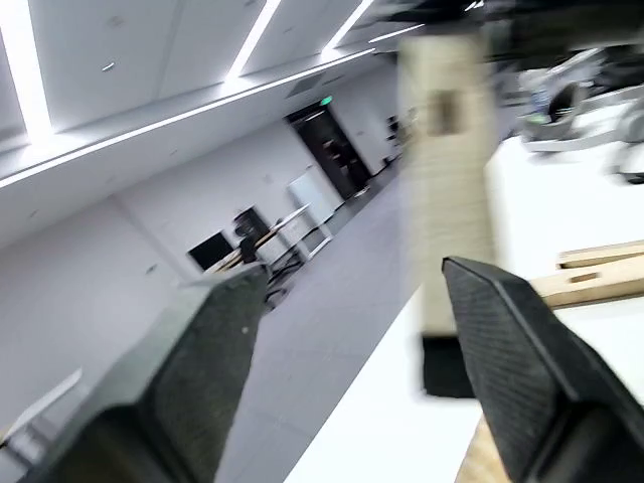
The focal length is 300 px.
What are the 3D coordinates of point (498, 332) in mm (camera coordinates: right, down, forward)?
(36, 16, 66)

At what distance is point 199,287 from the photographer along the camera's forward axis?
0.232 ft

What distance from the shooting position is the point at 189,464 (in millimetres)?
62

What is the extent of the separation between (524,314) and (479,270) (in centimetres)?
2.0

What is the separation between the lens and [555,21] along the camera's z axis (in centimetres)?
16.0

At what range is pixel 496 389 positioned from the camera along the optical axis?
68 mm

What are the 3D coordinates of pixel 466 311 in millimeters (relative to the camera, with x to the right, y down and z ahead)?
(36, 15, 82)

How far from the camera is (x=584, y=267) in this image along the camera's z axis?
14.13 inches

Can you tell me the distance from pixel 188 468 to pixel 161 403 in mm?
17

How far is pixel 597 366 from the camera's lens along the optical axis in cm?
5.0

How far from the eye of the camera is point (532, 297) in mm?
65

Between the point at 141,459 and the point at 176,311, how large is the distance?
1.06 inches

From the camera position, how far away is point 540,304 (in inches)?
2.48

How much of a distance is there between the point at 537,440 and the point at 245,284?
0.235 feet

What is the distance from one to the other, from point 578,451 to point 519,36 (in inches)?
7.96

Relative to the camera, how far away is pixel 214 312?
0.229 ft

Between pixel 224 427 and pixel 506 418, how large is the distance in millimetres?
64

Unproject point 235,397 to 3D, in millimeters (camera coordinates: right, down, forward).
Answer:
(-25, 36, 77)
